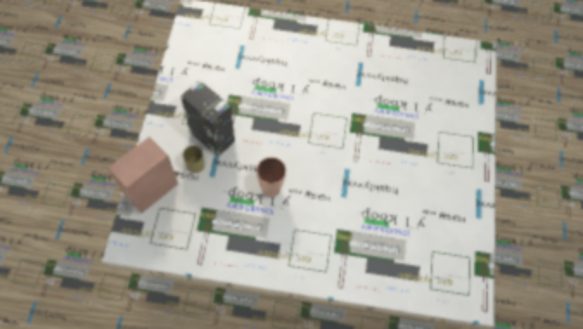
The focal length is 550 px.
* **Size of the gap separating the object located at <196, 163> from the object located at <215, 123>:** 2 centimetres
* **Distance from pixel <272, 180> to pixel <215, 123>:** 17 centimetres
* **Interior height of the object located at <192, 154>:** 4 centimetres
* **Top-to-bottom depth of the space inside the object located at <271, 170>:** 8 centimetres
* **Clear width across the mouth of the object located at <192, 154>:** 4 centimetres
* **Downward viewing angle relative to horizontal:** 63°
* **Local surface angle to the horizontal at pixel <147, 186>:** 90°
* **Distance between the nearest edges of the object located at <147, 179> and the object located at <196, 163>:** 3 centimetres
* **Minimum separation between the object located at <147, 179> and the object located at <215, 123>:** 9 centimetres
